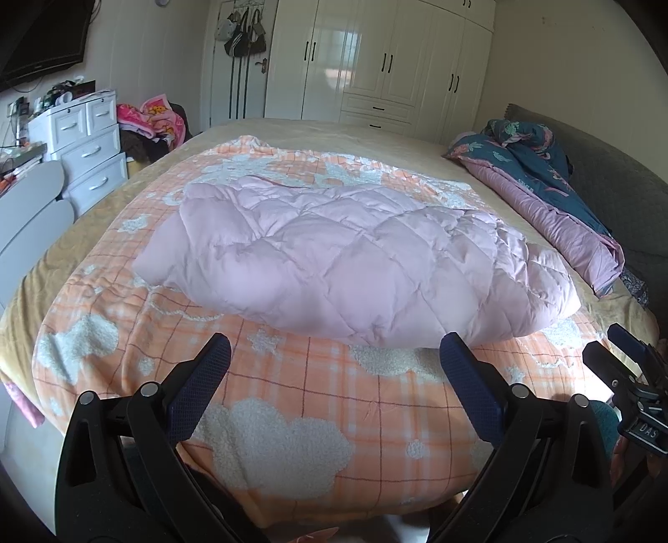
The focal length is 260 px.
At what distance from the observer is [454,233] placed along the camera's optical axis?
31.6 centimetres

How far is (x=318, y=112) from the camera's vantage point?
92.83 inches

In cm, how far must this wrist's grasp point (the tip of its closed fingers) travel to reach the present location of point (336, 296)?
8.1

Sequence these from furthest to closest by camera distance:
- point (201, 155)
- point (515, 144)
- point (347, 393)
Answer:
point (515, 144) > point (201, 155) > point (347, 393)

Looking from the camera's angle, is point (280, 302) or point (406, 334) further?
point (406, 334)

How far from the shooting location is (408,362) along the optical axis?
26.7cm

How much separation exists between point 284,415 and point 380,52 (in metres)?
2.945

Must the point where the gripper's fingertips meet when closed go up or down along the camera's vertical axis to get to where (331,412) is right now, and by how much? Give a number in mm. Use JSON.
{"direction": "down", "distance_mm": 102}

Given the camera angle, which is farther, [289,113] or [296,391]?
[289,113]

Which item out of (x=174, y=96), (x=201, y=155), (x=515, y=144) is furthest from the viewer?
(x=174, y=96)

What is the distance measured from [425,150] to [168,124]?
1973mm

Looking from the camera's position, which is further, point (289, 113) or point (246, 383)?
point (289, 113)

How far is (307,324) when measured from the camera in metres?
0.215

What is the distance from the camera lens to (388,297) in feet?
0.720

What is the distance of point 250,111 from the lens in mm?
2683

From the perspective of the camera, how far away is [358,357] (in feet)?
0.866

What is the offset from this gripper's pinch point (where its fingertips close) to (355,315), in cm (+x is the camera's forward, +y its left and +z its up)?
(8.4, -1.8, -0.7)

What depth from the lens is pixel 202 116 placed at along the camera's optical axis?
8.798ft

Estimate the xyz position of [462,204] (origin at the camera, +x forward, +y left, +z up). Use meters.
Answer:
(0.704, -0.396, 0.190)

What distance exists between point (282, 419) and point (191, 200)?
0.225 m

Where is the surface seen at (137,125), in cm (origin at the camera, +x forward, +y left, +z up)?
(110.9, 127.4, 90.6)

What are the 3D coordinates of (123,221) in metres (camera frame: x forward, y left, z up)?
(0.376, 0.416, 0.088)

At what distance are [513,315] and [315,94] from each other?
2.727 m

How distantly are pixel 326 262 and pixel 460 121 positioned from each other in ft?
10.270

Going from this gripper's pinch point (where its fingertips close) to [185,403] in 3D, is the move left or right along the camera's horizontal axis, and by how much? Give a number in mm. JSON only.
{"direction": "left", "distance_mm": 48}

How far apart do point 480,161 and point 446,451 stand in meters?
1.250

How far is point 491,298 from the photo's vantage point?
245mm
